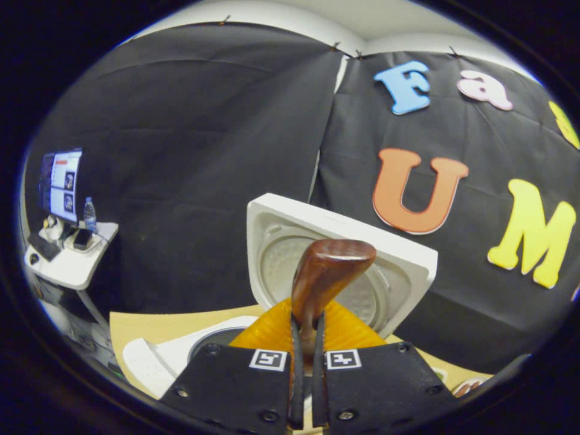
In terms of distance to the camera, between the spot at pixel (320,87) and the spot at pixel (466,226) the larger belongs to the spot at pixel (320,87).
The spot at pixel (409,122) lies at roughly 541 millimetres from the camera.
The spot at pixel (373,190) is at a depth of 651 millimetres.
